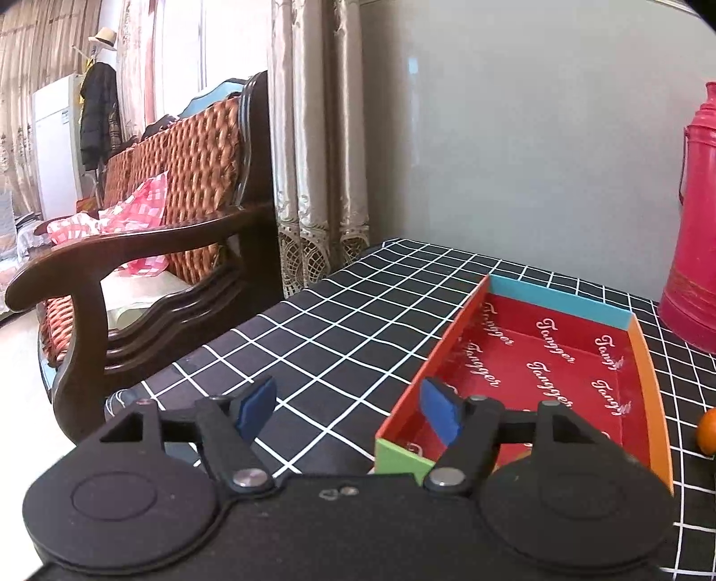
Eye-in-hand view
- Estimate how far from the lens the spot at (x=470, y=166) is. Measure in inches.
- 20.5 in, roughly.
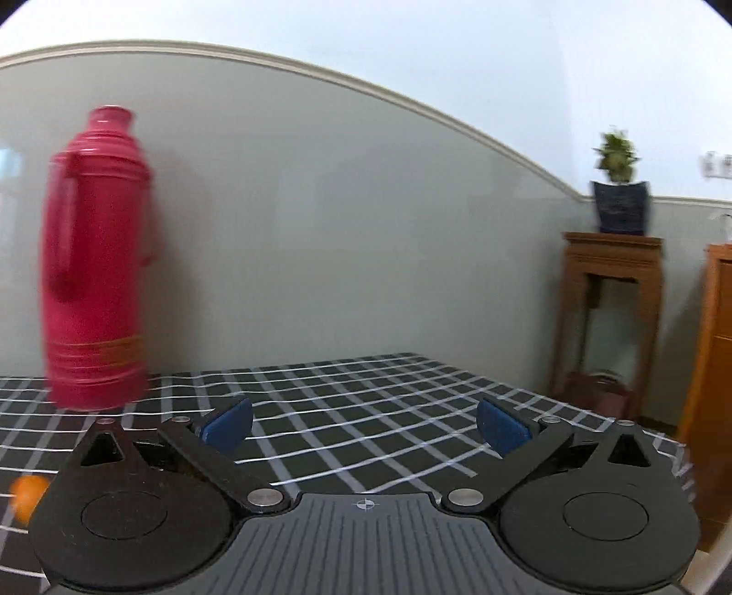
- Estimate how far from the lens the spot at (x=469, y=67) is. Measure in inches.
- 28.9 in, roughly.
